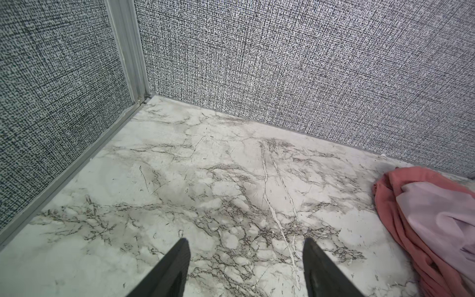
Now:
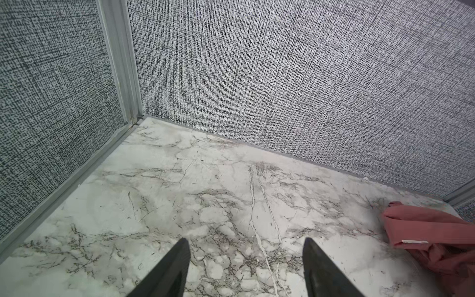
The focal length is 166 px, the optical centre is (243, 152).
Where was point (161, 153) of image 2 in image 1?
[170, 129]
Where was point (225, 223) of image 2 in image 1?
[238, 197]
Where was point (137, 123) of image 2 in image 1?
[145, 102]
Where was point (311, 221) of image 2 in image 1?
[327, 196]
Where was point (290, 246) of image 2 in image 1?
[306, 220]
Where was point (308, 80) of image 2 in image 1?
[323, 46]
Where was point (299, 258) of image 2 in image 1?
[316, 230]
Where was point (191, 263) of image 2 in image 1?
[206, 234]
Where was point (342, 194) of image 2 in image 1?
[358, 170]
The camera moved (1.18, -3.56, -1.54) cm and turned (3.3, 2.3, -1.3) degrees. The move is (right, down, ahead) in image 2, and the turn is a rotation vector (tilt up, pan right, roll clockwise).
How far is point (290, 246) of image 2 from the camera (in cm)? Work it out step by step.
Match in image 1: (306, 220)
Lens distortion: small, but non-square pixels can throw off triangulation
Depth by eye ≈ 34.8 cm
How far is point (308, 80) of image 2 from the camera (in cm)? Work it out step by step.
Match in image 1: (323, 46)
Lens distortion: small, but non-square pixels can throw off triangulation
Depth by eye ≈ 45.0 cm
